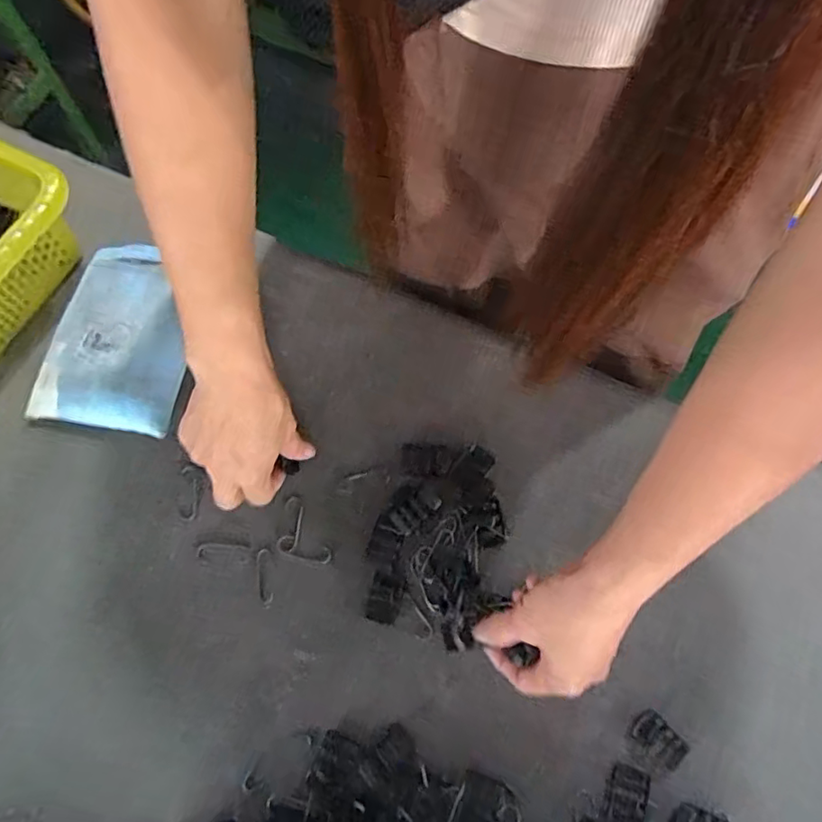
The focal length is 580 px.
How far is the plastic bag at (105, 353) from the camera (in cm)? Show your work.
Opposite edges: (126, 244), (126, 432)
True size ≈ 15.5 cm
Size in the image = 432 − 244 = 188 px
Depth = focal length × true size ÷ size in the image = 580 × 15.5 ÷ 188 = 47.8 cm
